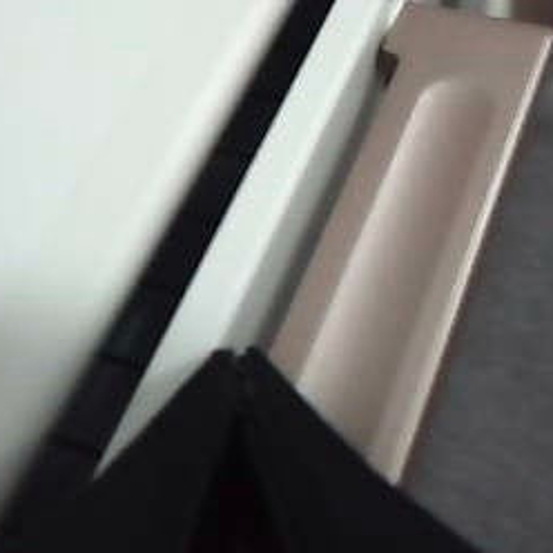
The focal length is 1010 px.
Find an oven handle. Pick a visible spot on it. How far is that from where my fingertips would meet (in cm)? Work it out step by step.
Where the fingertips would meet: at (243, 423), depth ~ 12.3 cm
Oven handle: at (420, 248), depth ~ 14.2 cm
Forward = object depth - fingertip depth = 14.2 - 12.3 = 1.9 cm
Right of the fingertips ~ 2.5 cm
Down from the fingertips ~ -2.0 cm
Straight-line distance = sqrt(forward**2 + right**2 + down**2) = sqrt(1.9**2 + 2.5**2 + (-2.0)**2) = 3.7 cm
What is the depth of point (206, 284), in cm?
13.8
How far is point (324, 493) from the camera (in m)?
0.09
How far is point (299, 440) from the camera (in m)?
0.10
